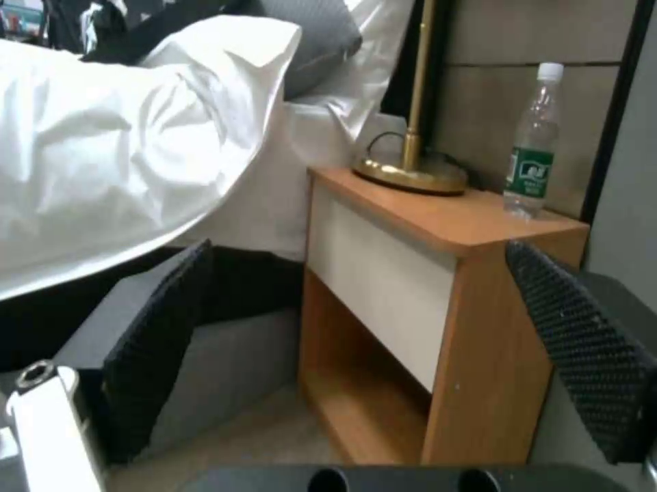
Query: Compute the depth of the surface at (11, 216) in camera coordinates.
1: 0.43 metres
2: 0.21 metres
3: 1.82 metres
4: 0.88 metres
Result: 1
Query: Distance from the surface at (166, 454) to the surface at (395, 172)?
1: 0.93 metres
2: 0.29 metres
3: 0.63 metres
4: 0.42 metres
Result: 3
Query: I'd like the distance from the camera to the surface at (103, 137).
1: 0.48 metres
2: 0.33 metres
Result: 1
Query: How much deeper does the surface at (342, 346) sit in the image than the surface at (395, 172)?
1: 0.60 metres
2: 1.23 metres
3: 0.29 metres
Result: 3
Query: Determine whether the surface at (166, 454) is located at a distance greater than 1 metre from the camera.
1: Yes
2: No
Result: 2
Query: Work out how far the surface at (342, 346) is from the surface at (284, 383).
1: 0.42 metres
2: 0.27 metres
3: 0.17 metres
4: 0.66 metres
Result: 3
